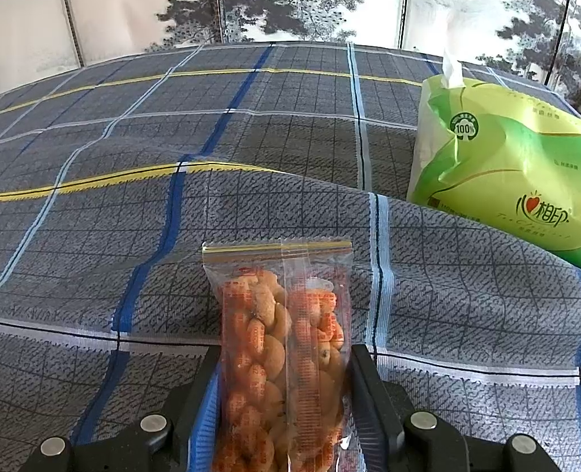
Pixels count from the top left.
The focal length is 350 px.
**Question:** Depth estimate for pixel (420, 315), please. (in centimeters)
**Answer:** 12.7 centimeters

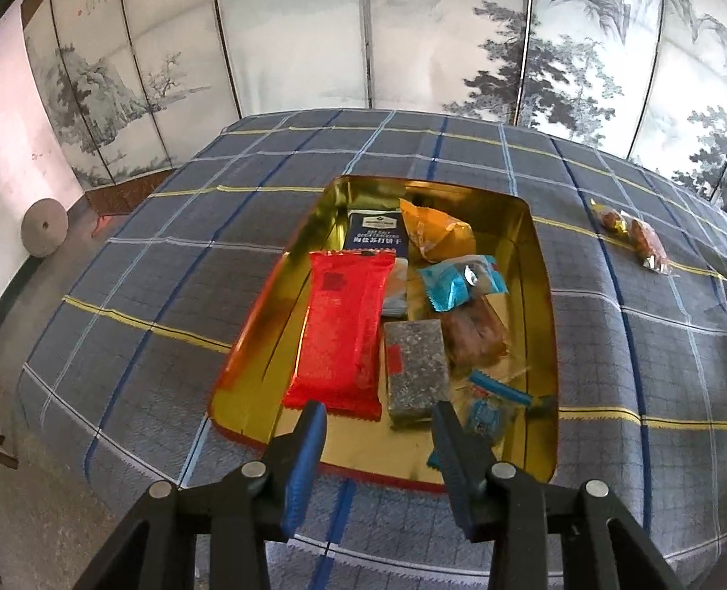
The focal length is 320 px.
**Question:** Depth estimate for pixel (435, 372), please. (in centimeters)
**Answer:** 17.6 centimeters

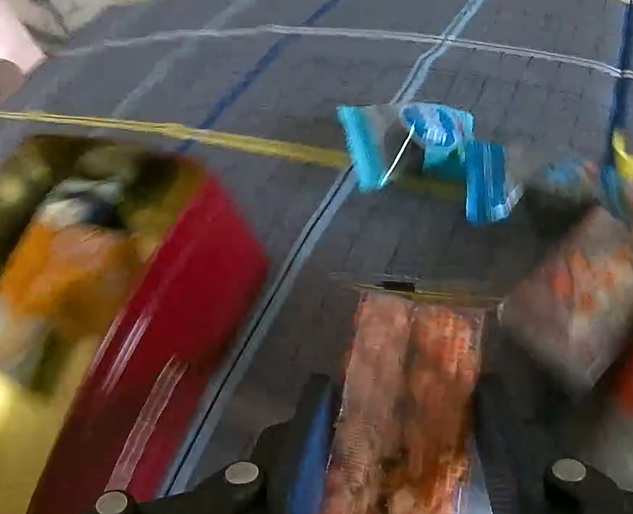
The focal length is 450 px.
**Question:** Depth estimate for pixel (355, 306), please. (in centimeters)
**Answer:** 14.5 centimeters

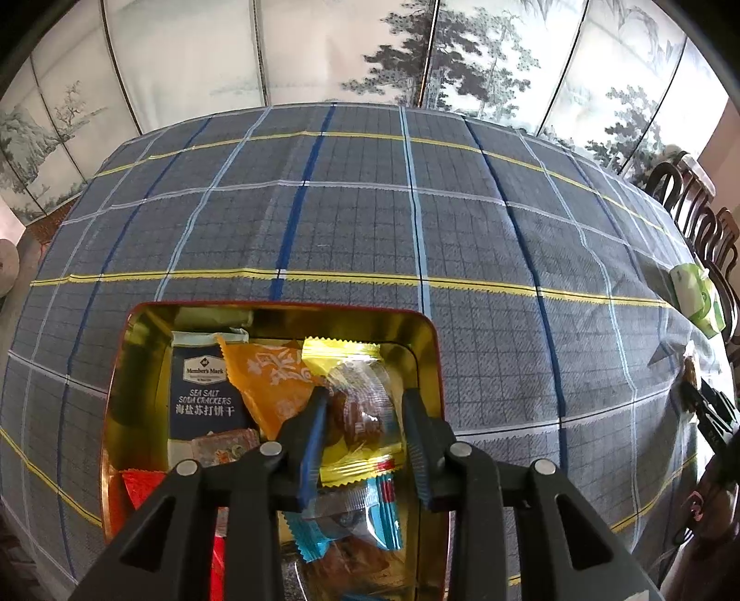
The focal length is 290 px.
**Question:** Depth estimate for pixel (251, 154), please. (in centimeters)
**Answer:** 27.5 centimeters

